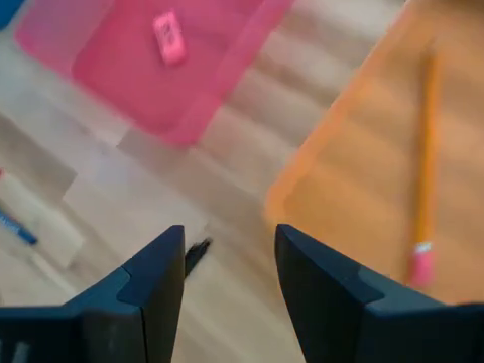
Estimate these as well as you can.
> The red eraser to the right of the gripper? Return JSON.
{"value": false}
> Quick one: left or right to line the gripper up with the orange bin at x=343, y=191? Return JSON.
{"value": "right"}
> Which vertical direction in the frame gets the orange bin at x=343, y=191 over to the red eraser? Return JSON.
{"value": "up"}
